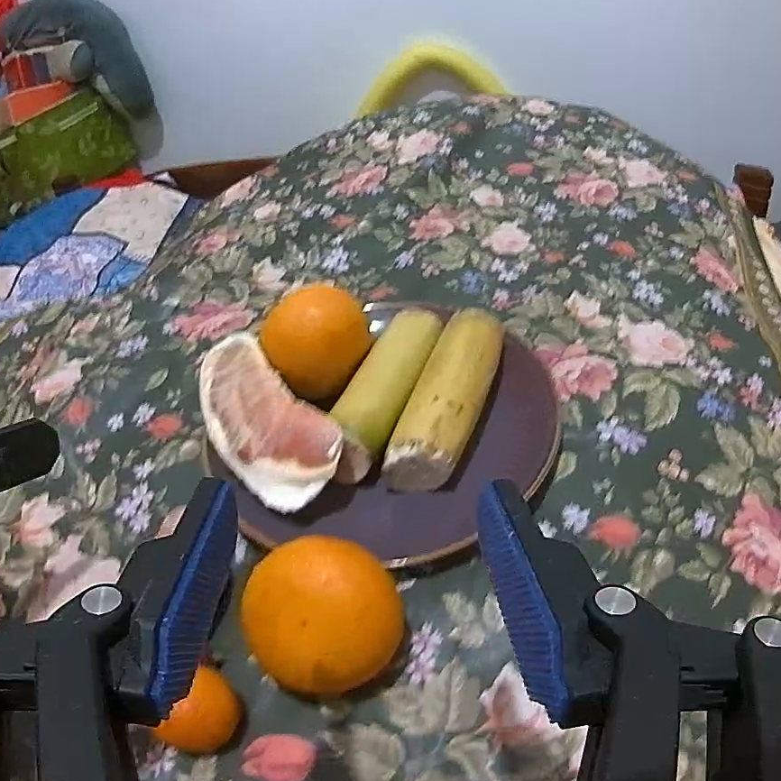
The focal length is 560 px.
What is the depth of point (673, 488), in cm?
25.3
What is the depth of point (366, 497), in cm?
27.6
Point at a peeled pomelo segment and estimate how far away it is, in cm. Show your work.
Pixel: (267, 424)
Opposite edges: (223, 463), (294, 396)
Span in pixels = √((294 − 223)² + (463 − 396)²) = 98 px
Real span ≈ 5.1 cm
Depth = focal length × real span / span in pixels = 560 × 5.1 / 98 = 29.1 cm
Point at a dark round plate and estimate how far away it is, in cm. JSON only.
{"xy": [528, 410], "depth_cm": 28.9}
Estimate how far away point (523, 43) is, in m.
1.22
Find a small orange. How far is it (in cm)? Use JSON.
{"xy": [199, 717], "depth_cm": 17.0}
